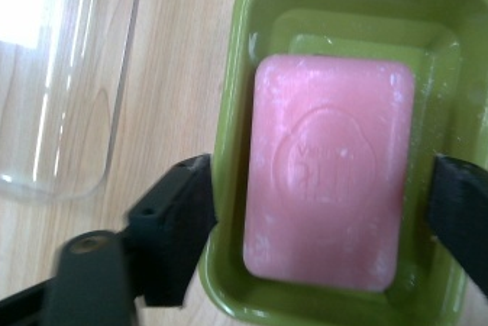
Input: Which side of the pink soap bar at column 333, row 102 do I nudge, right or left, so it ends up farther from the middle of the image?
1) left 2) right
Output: 1) left
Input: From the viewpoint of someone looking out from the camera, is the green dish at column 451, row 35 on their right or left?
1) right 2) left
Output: 1) right
